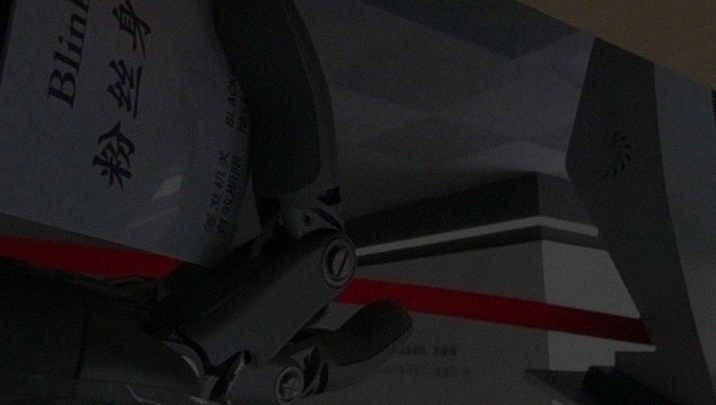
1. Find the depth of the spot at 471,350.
about 3.39 m
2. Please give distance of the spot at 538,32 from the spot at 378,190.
about 1.82 m
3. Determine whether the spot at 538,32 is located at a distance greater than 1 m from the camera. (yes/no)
yes
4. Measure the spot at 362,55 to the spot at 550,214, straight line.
about 1.62 m
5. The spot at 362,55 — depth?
about 2.02 m
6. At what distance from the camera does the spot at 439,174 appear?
about 3.33 m
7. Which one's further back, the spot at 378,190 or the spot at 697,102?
the spot at 378,190
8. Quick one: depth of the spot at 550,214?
about 3.27 m
